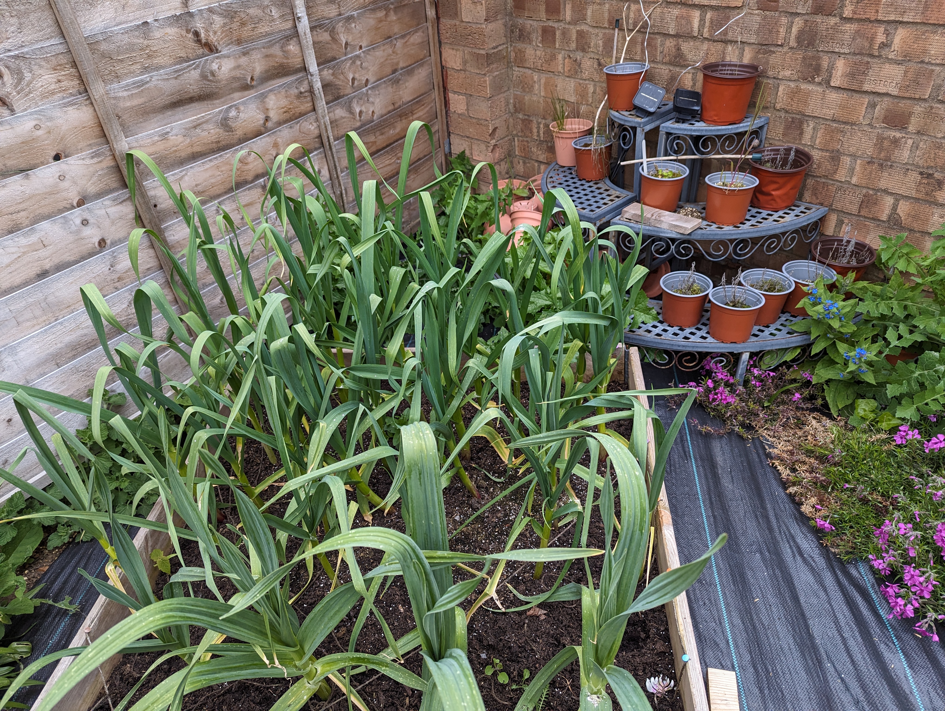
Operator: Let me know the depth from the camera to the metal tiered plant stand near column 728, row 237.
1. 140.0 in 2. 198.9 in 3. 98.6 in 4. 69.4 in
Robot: 4
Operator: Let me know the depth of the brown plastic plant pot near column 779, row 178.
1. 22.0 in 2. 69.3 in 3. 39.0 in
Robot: 2
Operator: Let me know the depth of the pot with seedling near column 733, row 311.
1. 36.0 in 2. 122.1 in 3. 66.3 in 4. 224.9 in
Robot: 3
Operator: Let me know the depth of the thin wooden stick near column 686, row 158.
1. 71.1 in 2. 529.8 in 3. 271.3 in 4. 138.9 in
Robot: 1
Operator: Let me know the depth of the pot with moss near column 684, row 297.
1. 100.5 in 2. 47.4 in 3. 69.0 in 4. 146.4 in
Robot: 3
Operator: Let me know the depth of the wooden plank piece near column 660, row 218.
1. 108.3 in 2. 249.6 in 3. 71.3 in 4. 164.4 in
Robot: 3
